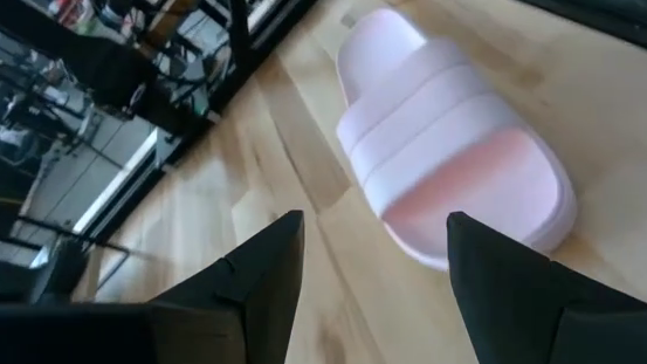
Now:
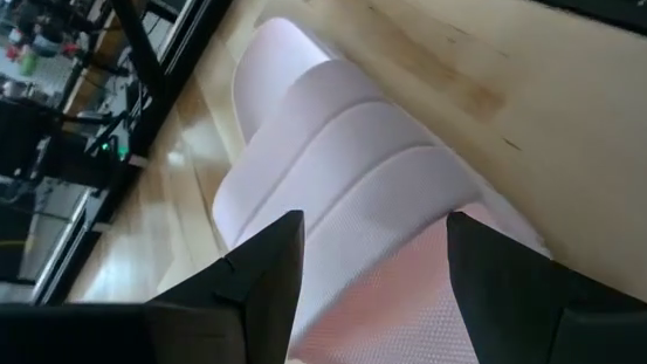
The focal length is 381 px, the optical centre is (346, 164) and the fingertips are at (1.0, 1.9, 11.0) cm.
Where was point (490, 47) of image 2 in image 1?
[537, 45]
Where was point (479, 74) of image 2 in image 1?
[527, 60]
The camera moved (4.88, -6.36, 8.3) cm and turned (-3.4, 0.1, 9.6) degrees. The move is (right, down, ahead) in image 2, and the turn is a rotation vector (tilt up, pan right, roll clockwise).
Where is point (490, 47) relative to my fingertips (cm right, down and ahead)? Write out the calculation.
Same point in image 1: (537, 45)
Lens distortion: small
With the camera's turn undone = (537, 45) rotated by (3.4, -0.1, -9.6) degrees = (516, -11)
Parallax in y = -11 - 47 = -58 px
Pixels from centre = -11 - 164 = -175 px
Depth = (focal length × move down - pixels from centre × move ahead) / parallax = (381 × (-6.36) - (-175) × 8.3) / (-58) = (-2423.16 - (-1452.5)) / (-58) = -970.66 / (-58) = 16.7 cm
Right of the camera = (x - centre x) × depth / focal length = (490 - 346) × 16.7 / 381 = 6.3 cm
Down from the camera = (y - centre y) × depth / focal length = (47 - 164) × 16.7 / 381 = -5.1 cm
From the fingertips = (right, down, depth) - fingertips = (6.3, -5.1, 16.7) - (1.0, 1.9, 11.0) = (5.3, -7.0, 5.7) cm
Between the fingers? no
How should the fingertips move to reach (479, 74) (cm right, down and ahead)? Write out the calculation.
Same point in image 1: (527, 60)
Lens distortion: small
With the camera's turn undone = (527, 60) rotated by (3.4, -0.1, -9.6) degrees = (508, 6)
Parallax in y = 6 - 74 = -68 px
Pixels from centre = 6 - 164 = -158 px
Depth = (focal length × move down - pixels from centre × move ahead) / parallax = (381 × (-6.36) - (-158) × 8.3) / (-68) = (-2423.16 - (-1311.4)) / (-68) = -1111.76 / (-68) = 16.3 cm
Right of the camera = (x - centre x) × depth / focal length = (479 - 346) × 16.3 / 381 = 5.7 cm
Down from the camera = (y - centre y) × depth / focal length = (74 - 164) × 16.3 / 381 = -3.9 cm
From the fingertips = (right, down, depth) - fingertips = (5.7, -3.9, 16.3) - (1.0, 1.9, 11.0) = (4.7, -5.8, 5.3) cm
Between the fingers? no
